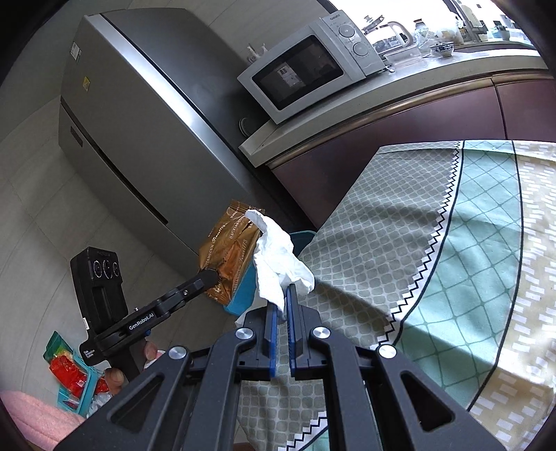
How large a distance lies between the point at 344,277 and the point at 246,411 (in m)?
0.170

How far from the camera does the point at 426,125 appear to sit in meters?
0.360

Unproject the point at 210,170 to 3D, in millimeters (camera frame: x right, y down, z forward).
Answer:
(-203, -204, 578)

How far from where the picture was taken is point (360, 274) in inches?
7.75

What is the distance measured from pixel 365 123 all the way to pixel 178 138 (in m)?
0.506

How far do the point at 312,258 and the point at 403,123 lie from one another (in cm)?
41.0

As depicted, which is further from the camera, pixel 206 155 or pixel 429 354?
pixel 206 155

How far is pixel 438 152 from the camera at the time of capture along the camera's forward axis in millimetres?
219

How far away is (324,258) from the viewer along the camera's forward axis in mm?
244

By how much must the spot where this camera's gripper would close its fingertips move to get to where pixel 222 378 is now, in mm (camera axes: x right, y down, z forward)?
(-19, 6, -75)

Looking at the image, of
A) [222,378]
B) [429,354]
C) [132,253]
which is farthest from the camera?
[132,253]

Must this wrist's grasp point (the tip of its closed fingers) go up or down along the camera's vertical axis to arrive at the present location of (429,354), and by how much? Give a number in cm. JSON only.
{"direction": "down", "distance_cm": 4.2}

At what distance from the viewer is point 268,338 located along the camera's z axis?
7.8 centimetres

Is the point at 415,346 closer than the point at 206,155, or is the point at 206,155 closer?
the point at 415,346

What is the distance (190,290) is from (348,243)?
0.179 meters

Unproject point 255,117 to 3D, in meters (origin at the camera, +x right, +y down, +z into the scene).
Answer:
(-0.090, -0.473, 0.716)

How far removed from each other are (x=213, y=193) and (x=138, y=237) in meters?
0.760

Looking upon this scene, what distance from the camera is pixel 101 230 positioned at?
0.921 metres

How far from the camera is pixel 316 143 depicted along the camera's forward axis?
511 mm

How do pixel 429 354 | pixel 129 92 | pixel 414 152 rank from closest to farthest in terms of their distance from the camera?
pixel 429 354
pixel 414 152
pixel 129 92

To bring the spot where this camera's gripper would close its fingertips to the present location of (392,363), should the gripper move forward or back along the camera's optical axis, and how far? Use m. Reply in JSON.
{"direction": "back", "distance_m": 0.072}

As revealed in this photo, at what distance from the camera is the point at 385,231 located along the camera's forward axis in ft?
0.687

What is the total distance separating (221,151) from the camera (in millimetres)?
565

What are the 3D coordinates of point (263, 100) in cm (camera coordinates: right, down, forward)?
(-5.5, -49.7, 63.7)

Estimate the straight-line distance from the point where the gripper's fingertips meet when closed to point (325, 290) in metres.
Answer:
0.094

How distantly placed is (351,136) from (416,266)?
41.8 centimetres

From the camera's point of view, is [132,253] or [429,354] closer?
[429,354]
